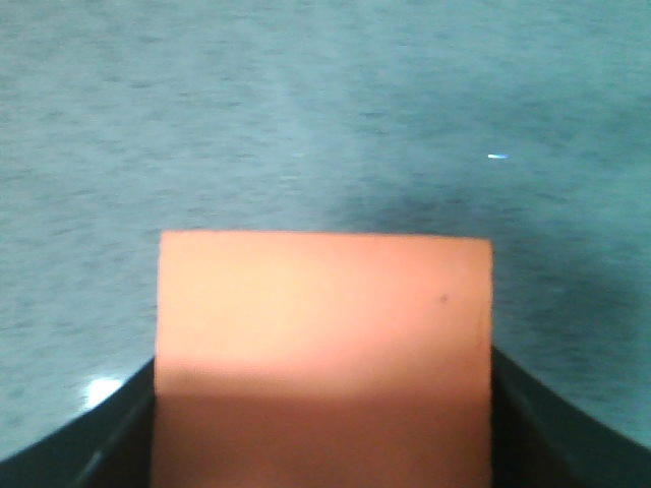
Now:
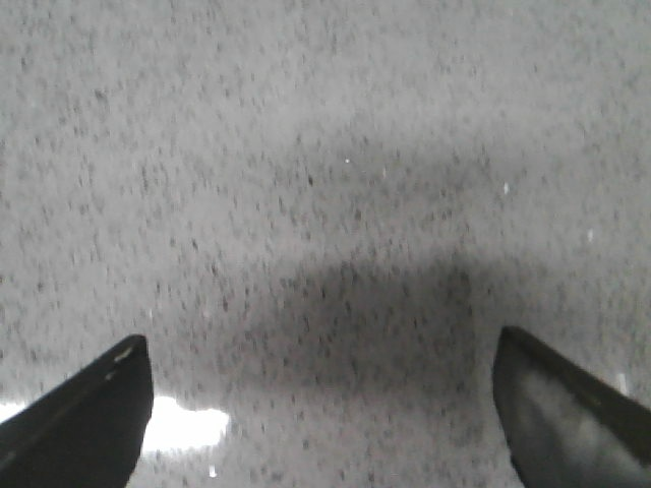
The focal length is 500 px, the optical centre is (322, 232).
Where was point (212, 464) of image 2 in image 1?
out of view
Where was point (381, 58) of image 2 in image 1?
out of view
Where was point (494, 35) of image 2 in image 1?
out of view
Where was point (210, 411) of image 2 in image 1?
out of view
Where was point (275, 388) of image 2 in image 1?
out of view
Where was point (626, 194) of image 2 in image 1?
out of view
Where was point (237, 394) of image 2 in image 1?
out of view
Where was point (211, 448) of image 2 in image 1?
out of view
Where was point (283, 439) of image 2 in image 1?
out of view
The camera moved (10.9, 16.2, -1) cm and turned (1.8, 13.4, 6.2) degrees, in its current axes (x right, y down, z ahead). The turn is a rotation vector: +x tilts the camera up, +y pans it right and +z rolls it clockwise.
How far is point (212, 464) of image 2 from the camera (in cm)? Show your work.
Same point in image 1: out of view, so can't triangulate
Estimated depth ≈ 20.7 cm
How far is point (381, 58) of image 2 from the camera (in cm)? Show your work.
Same point in image 1: out of view, so can't triangulate
Estimated depth ≈ 24.5 cm
